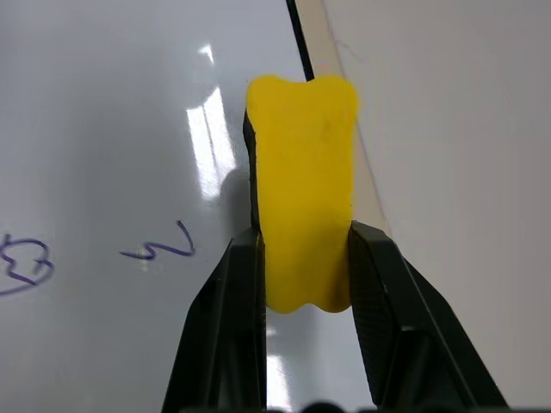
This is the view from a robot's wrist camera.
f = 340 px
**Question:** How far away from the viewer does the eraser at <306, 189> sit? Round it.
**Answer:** Close to 0.09 meters.

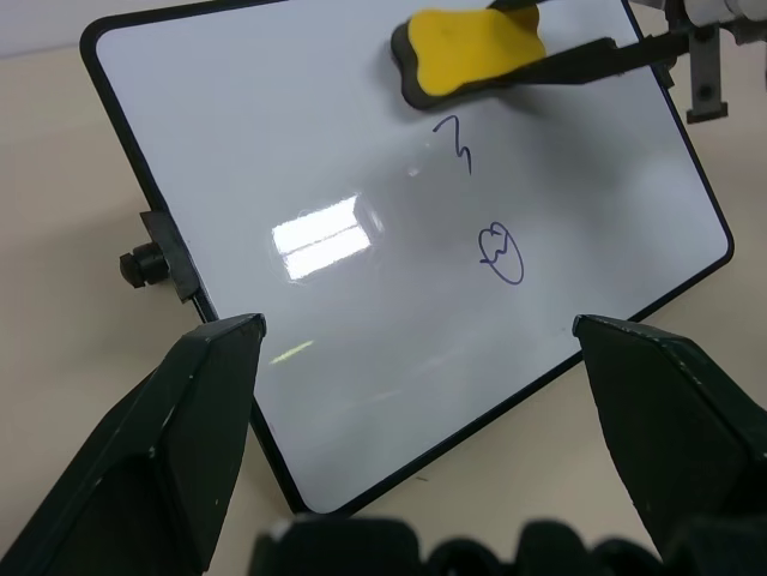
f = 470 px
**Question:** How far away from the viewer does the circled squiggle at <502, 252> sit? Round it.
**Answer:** Close to 0.21 meters.

